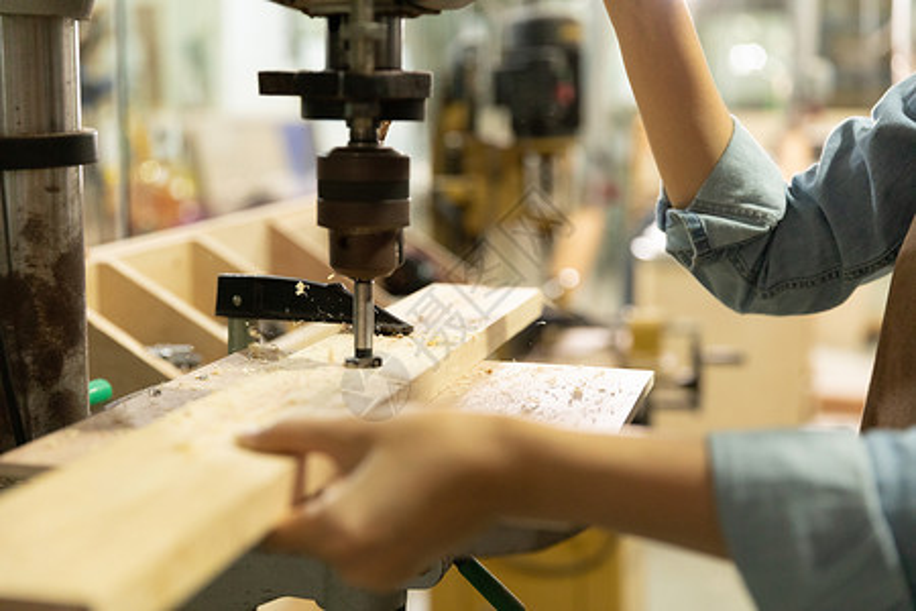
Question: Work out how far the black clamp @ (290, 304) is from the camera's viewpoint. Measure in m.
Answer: about 1.202 metres

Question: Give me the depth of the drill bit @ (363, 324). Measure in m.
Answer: about 1.109 metres

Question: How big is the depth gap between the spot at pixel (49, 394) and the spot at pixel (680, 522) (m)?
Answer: about 0.238 metres

